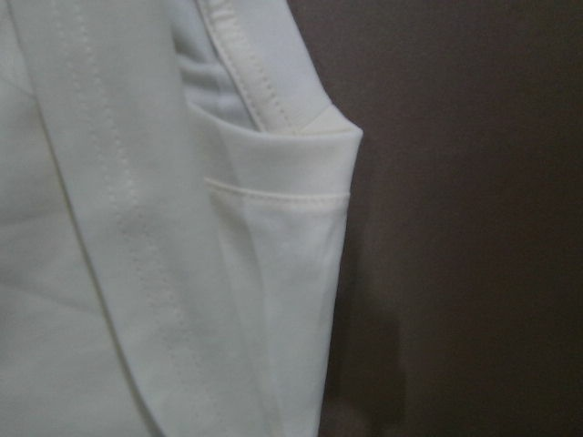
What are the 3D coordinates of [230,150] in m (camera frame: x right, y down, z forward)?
(-0.021, -0.022, 0.142)

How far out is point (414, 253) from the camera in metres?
0.160

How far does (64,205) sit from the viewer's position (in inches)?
5.18

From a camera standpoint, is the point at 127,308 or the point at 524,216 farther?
the point at 524,216

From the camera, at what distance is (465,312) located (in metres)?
0.166

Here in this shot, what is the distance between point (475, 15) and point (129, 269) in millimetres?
157

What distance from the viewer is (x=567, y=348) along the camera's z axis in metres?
0.178

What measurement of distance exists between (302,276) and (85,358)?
0.248 ft

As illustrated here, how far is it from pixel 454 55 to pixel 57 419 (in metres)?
0.188

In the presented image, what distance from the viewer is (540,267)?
0.569 ft

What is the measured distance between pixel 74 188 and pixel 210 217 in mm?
42

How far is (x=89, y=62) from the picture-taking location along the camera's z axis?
127mm

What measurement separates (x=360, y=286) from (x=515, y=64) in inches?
4.23

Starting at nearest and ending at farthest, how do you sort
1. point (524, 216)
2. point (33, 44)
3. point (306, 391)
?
point (33, 44) < point (306, 391) < point (524, 216)

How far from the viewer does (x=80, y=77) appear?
12.7cm

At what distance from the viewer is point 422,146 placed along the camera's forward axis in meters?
0.159

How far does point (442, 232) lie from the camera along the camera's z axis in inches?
6.39

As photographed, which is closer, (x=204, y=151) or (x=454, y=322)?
(x=204, y=151)

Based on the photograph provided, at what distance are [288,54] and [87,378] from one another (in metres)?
0.126

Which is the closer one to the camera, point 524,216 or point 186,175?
point 186,175

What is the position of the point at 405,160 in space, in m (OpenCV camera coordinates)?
(0.042, -0.021, 0.157)

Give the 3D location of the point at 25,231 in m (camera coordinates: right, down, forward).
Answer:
(-0.082, 0.004, 0.129)

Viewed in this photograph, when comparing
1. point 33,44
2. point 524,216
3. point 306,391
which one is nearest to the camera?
point 33,44
